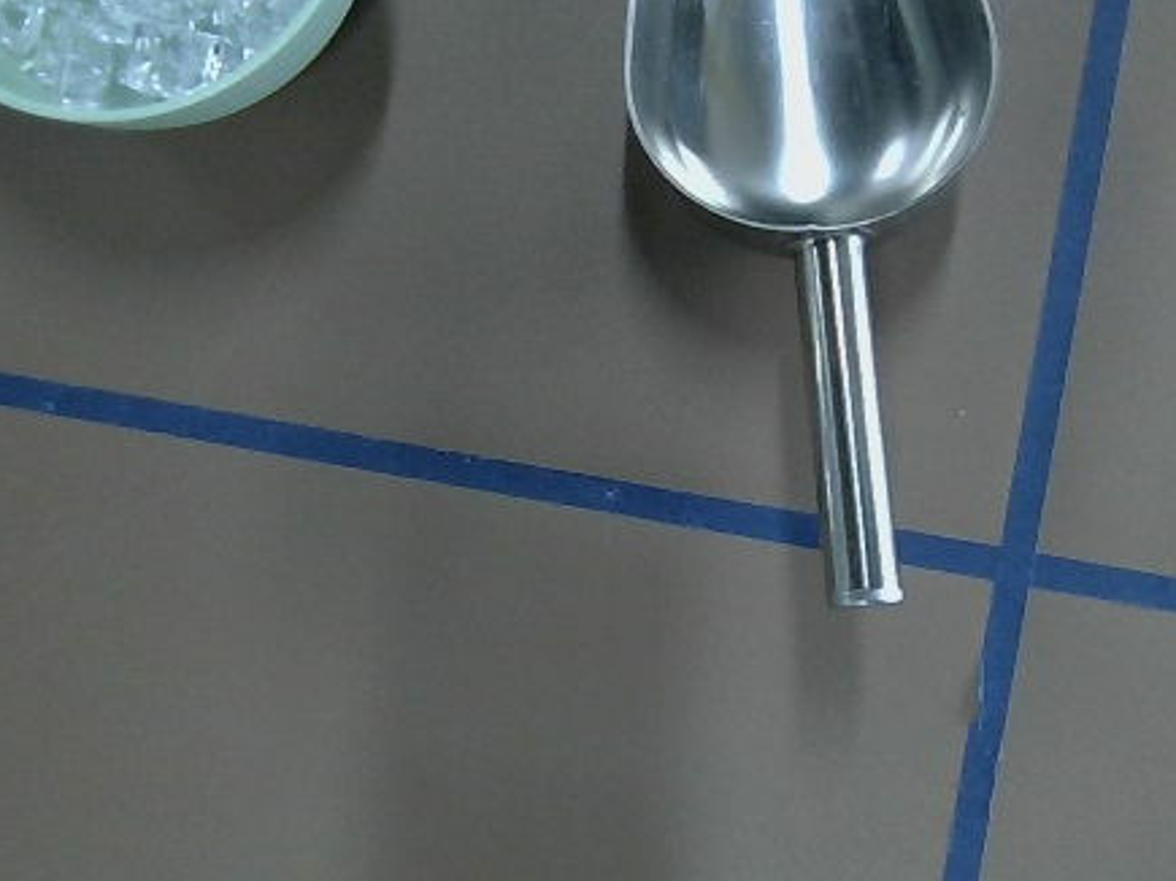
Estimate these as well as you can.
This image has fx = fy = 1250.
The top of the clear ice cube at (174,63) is 41 millimetres above the tabletop.
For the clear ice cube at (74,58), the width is 21 millimetres.
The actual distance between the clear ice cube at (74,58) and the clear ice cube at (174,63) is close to 28 millimetres.
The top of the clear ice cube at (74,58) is 39 millimetres above the tabletop.
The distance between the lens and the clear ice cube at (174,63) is 335 millimetres.
